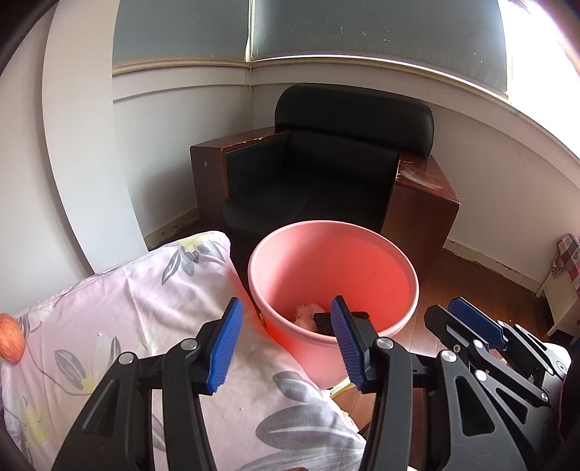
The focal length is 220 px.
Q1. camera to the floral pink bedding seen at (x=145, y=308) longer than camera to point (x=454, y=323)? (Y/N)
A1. Y

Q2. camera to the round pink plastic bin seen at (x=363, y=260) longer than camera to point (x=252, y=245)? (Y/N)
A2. N

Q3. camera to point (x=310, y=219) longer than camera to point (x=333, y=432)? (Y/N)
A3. Y

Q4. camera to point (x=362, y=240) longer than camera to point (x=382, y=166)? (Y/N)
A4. N

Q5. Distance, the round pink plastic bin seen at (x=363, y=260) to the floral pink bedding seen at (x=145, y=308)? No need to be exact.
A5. 0.35 m

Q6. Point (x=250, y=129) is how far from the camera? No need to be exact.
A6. 1.45 m

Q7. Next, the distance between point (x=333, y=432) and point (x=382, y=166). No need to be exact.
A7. 0.96 m

